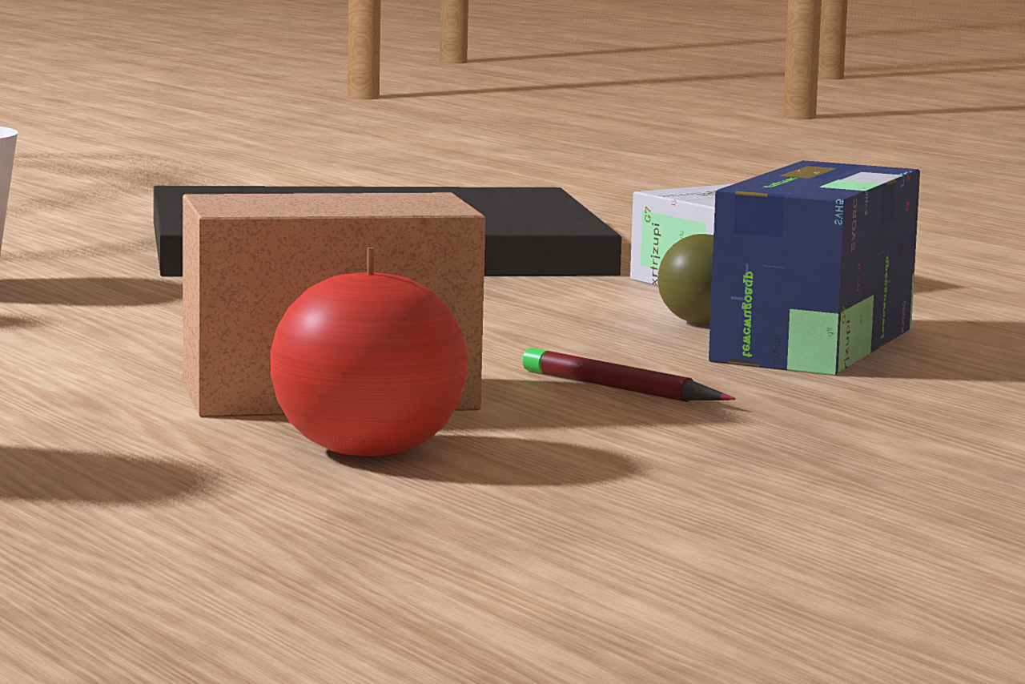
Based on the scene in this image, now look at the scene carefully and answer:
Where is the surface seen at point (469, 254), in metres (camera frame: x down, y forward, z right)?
(-0.035, 1.046, -0.017)

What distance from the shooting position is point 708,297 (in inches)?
48.72

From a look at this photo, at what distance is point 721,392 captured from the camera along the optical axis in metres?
1.07

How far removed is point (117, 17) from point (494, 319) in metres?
1.95

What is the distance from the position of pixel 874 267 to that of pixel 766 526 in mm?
318

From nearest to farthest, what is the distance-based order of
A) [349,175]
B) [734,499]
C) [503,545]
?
[503,545] < [734,499] < [349,175]

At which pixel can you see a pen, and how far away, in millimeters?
[619, 376], 1102 millimeters

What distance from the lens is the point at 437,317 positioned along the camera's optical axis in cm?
96.0

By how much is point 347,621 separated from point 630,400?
13.06 inches

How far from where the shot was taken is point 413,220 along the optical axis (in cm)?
103.8

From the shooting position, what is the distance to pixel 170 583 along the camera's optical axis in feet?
2.65

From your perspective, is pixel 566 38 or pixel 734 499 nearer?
pixel 734 499

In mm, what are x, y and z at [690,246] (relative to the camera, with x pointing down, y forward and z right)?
(-46, 1243, 85)

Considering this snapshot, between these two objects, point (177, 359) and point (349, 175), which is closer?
point (177, 359)

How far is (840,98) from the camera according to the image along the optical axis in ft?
7.76

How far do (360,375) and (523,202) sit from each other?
1.862 ft

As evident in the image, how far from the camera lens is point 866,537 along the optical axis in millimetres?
884

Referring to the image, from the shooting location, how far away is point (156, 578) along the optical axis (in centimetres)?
81.4
